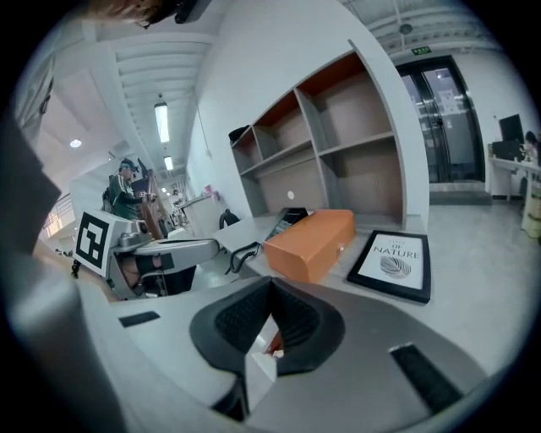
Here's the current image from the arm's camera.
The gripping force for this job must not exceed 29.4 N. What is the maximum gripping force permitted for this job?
The maximum permitted gripping force is 29.4 N.

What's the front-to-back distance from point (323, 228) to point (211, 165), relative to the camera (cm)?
134.0

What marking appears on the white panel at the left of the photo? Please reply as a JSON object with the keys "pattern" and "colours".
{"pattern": "square, blocky fiducial-style marker", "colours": ["black", "white"]}

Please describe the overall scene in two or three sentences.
The photo offers a wide, fisheye view of a bright indoor workspace with white walls and a pale floor. Various items rest on a light-coloured surface in front of an open shelving unit, with the gripper in the foreground. People can be seen in the background, and there is a dark-framed glass door on the right.

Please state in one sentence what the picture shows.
The picture shows a gripper's view of a light-coloured work surface with several objects on it, in front of open shelves in an office-like room.

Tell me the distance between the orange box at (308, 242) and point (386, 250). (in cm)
19.5

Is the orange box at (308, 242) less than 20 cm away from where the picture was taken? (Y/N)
N

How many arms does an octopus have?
An octopus has eight arms.

